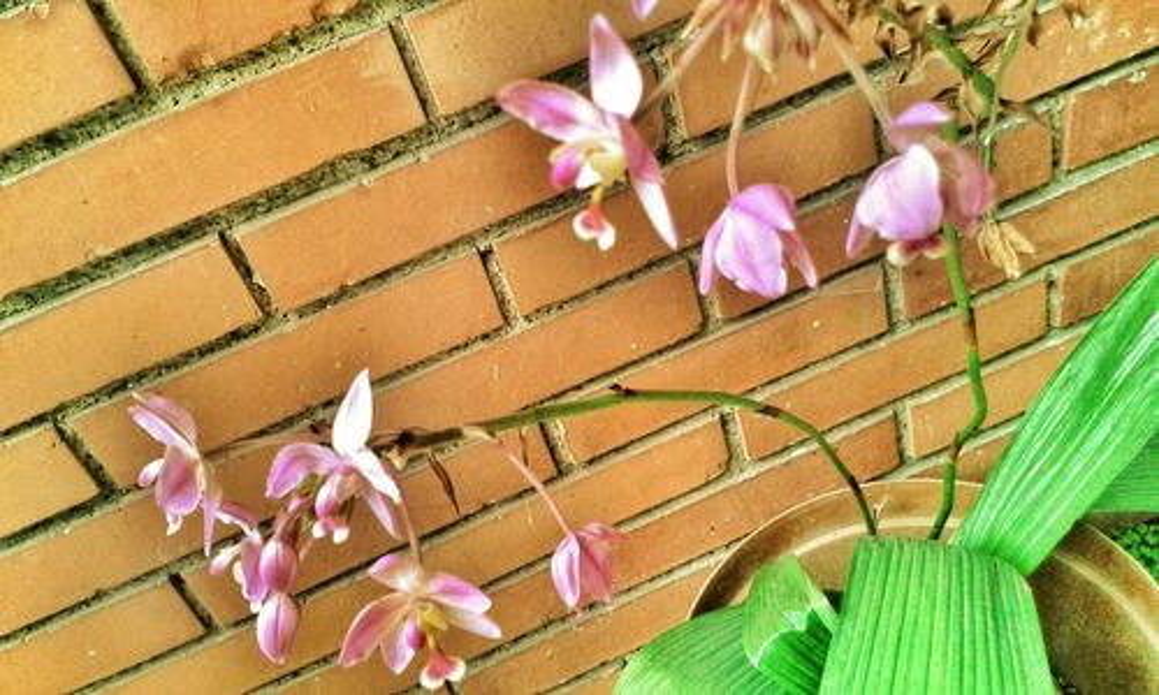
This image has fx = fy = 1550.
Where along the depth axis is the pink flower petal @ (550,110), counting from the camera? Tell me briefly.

Estimated at 588 mm.

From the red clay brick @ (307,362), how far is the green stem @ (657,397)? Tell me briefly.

About 180 mm apart.

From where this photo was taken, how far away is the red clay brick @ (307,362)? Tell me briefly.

About 742 mm.

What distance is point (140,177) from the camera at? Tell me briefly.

Looks like 675 mm.

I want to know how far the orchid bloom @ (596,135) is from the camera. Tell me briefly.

The orchid bloom @ (596,135) sits about 593 mm away.

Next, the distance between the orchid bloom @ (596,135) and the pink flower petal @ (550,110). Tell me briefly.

20 mm

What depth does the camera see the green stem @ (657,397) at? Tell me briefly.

Estimated at 667 mm.

